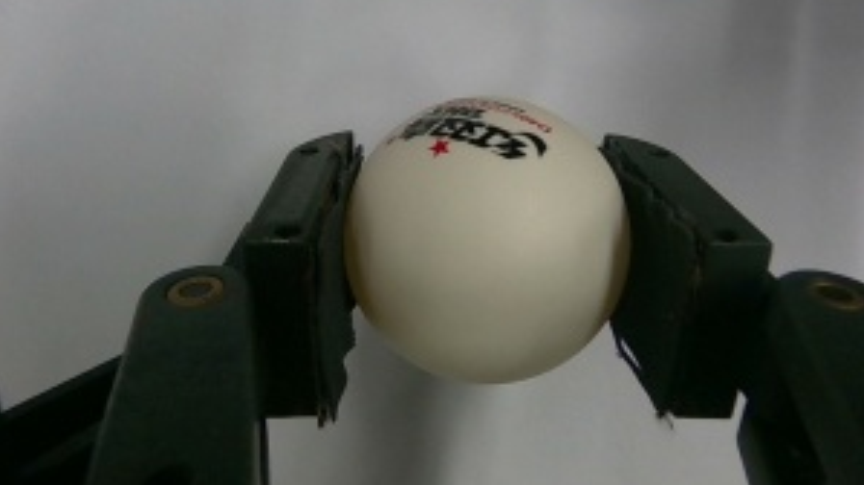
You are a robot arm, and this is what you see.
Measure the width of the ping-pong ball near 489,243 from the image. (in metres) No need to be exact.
Maybe 0.03 metres.
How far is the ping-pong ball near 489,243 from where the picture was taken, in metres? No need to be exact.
The camera is 0.06 metres from the ping-pong ball near 489,243.
